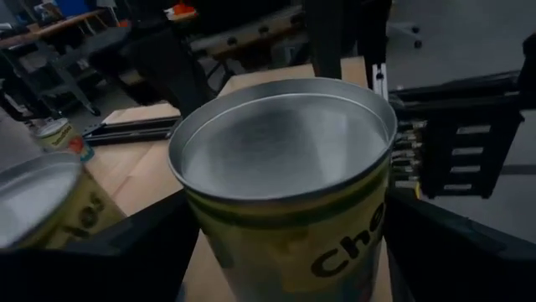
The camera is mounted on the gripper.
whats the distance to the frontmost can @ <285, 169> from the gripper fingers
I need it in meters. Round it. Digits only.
0.02
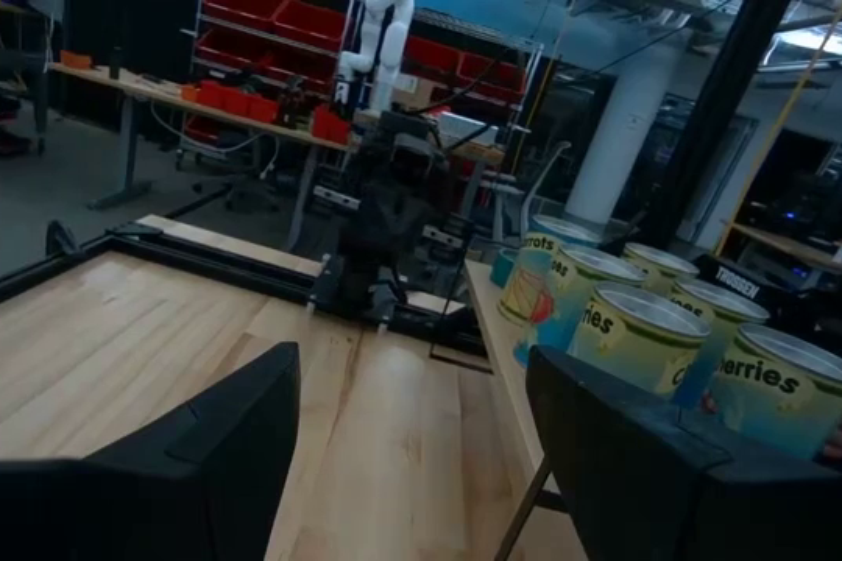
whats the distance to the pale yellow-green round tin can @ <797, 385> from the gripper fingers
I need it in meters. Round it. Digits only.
0.30
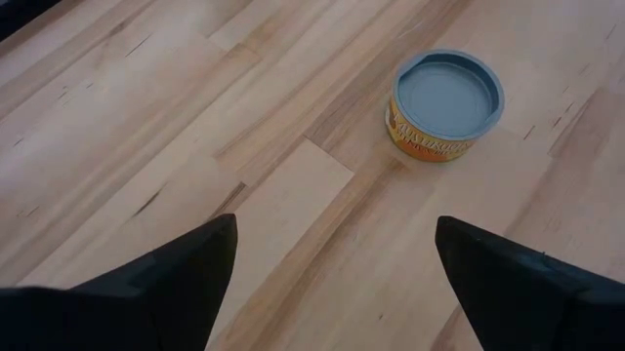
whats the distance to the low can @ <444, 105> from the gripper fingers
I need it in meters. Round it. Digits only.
0.12
